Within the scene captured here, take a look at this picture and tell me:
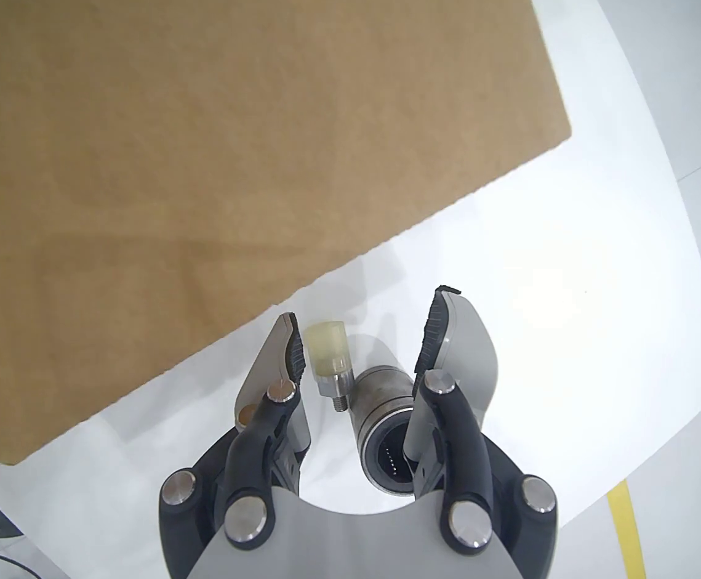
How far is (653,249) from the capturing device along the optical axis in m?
0.23

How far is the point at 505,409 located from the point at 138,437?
0.27m

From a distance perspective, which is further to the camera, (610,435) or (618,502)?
(618,502)

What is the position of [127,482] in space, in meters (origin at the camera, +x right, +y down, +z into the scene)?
(-0.154, 0.134, 0.201)

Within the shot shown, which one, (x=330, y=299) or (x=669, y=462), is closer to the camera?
(x=330, y=299)

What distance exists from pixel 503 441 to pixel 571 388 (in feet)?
0.23

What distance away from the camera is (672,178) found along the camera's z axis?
0.739ft

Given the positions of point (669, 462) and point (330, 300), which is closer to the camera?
point (330, 300)

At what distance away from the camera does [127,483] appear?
0.659ft

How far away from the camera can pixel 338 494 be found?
0.717 ft

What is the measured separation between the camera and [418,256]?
0.685 feet

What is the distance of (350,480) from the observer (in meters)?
0.22

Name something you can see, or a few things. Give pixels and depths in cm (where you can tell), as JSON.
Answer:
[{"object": "small cream-capped stud", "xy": [325, 352], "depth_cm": 19.0}, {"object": "metal cylinder bearing", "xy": [384, 417]}]

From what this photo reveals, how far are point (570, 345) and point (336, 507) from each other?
0.727 feet

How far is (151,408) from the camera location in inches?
7.83

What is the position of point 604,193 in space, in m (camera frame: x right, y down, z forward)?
(0.197, -0.073, 0.220)

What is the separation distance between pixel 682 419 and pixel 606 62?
325 millimetres

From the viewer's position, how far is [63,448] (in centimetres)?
19.4
